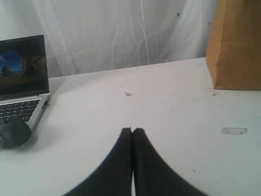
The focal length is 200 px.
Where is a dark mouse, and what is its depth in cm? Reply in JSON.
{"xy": [12, 132], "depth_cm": 44.0}
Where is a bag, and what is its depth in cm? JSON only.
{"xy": [238, 45], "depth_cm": 47.3}
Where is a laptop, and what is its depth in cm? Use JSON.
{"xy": [22, 78], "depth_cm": 63.4}
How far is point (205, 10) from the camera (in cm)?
73.3
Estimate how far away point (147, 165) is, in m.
0.08
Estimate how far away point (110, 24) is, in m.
0.77
